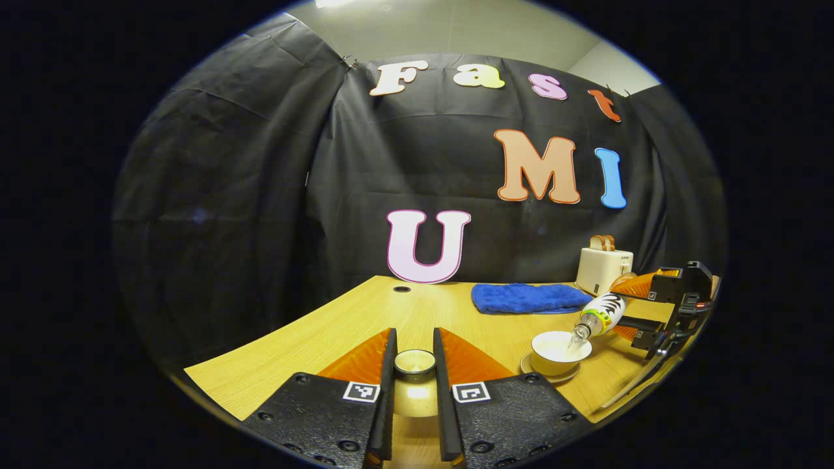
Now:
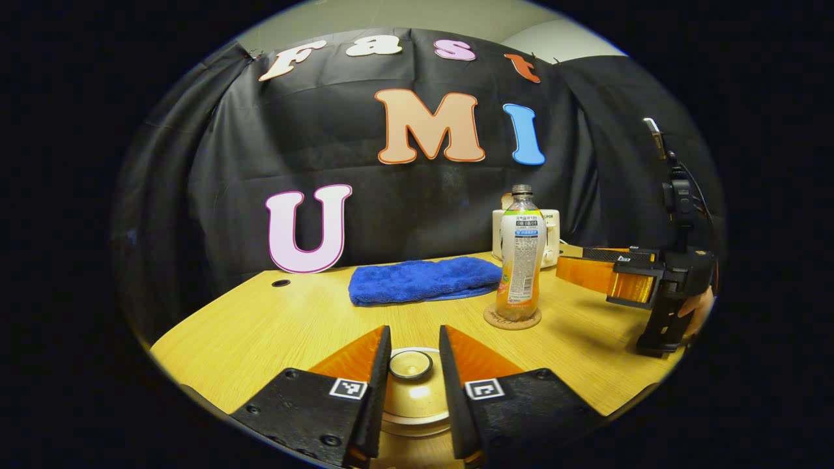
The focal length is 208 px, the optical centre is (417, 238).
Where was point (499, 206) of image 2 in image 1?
[587, 244]
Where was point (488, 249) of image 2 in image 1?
[573, 279]
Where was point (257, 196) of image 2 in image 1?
[379, 209]
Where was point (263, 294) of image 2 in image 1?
[388, 297]
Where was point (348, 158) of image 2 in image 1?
[470, 189]
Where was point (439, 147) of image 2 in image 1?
[546, 189]
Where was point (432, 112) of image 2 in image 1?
[541, 155]
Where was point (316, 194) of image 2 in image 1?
[438, 216]
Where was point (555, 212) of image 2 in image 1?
[630, 254]
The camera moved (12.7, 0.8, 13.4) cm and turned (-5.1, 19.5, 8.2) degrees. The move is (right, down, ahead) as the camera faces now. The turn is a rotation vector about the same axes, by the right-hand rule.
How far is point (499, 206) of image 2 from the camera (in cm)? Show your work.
In image 1: (587, 244)
Lens distortion: too large to triangulate
Estimated depth ≈ 66.2 cm
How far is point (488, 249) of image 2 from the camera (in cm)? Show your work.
In image 1: (573, 279)
Lens distortion: too large to triangulate
Estimated depth ≈ 68.4 cm
